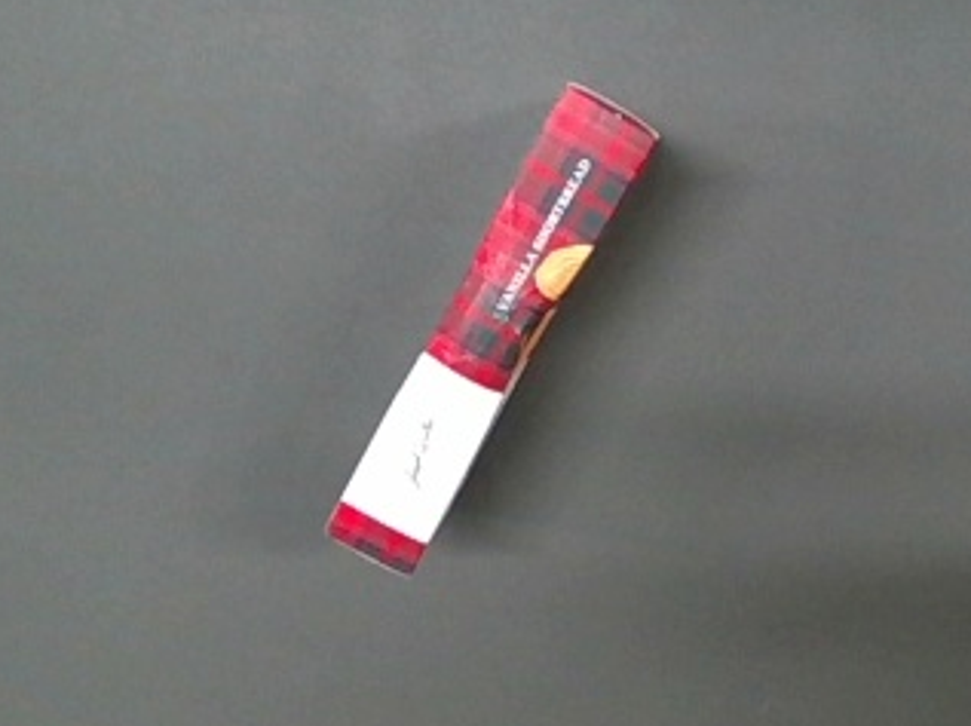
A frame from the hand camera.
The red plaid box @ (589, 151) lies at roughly 0.450 meters from the camera.
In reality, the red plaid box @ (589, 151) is 0.038 meters wide.
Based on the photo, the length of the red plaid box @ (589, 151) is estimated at 0.214 meters.
